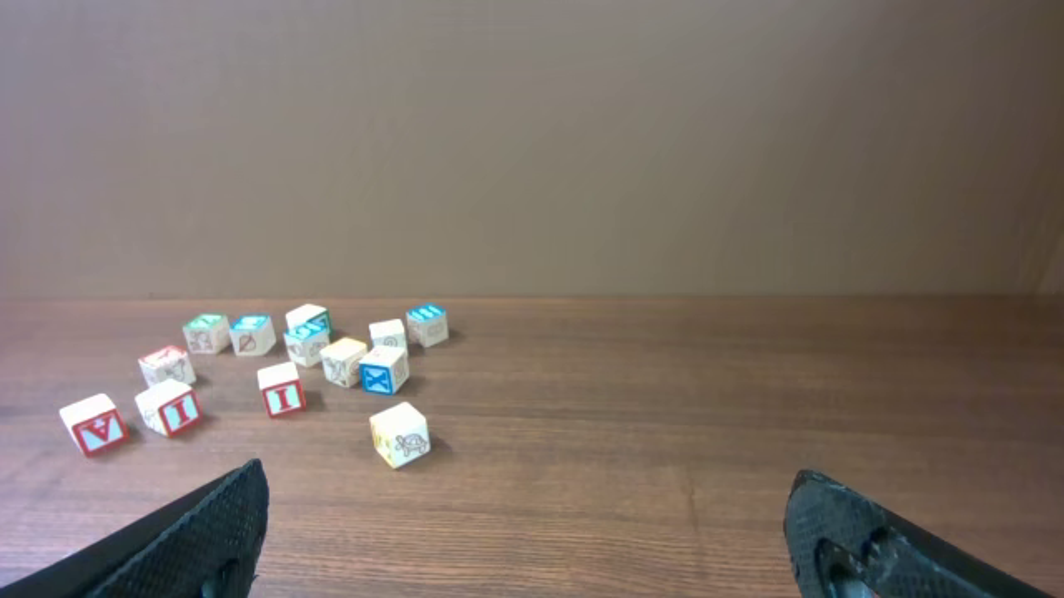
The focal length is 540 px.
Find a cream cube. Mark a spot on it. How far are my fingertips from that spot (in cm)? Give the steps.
Where the fingertips would meet: pixel (525, 495), depth ≈ 9.5 cm
Cream cube: pixel (341, 356), depth ≈ 46.8 cm
Ahead = object depth - fingertip depth = 46.8 - 9.5 = 37.3 cm
Right of the fingertips ≈ -16.1 cm
Down from the fingertips ≈ 1.6 cm
Straight-line distance = √(ahead² + right² + down²) = √(37.3² + (-16.1)² + 1.6²) = 40.7 cm
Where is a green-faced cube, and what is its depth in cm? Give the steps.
Pixel: (208, 326)
Edge pixels: (185, 333), (226, 333)
Apparent size = 226 - 185 = 41 px
Actual size ≈ 3.8 cm
Distance = focal length · actual size / apparent size = 540 · 3.8 / 41 = 50.0 cm
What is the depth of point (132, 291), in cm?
67.8
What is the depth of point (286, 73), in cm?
56.0
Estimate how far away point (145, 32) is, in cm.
55.0
